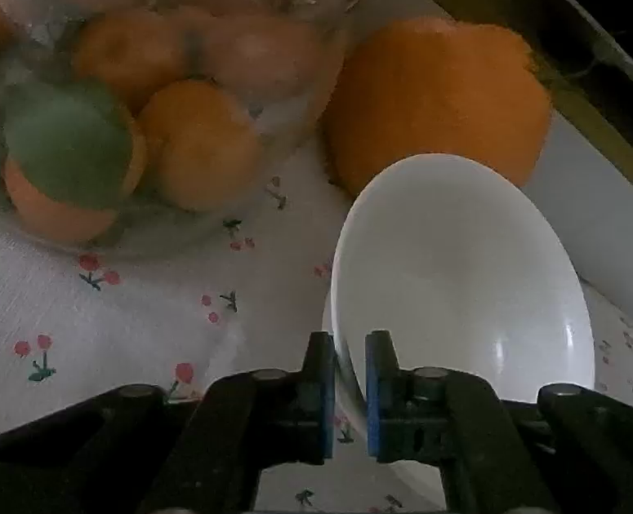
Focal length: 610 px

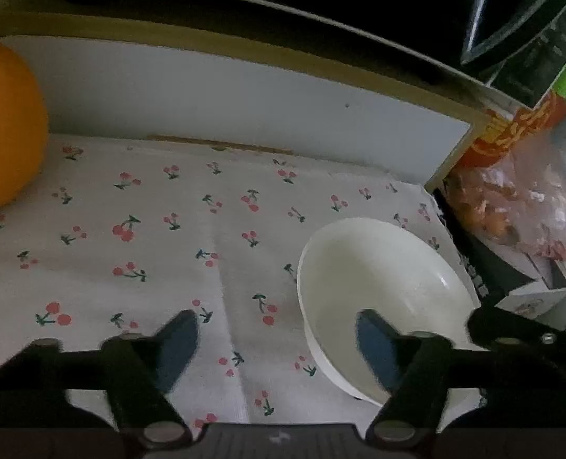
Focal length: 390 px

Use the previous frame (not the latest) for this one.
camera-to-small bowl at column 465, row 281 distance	21.4 cm.
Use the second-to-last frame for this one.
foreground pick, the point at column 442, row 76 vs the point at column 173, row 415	The point at column 173, row 415.
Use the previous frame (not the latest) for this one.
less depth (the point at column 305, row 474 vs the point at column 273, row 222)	The point at column 305, row 474.
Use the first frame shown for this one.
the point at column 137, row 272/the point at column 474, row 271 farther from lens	The point at column 474, row 271.
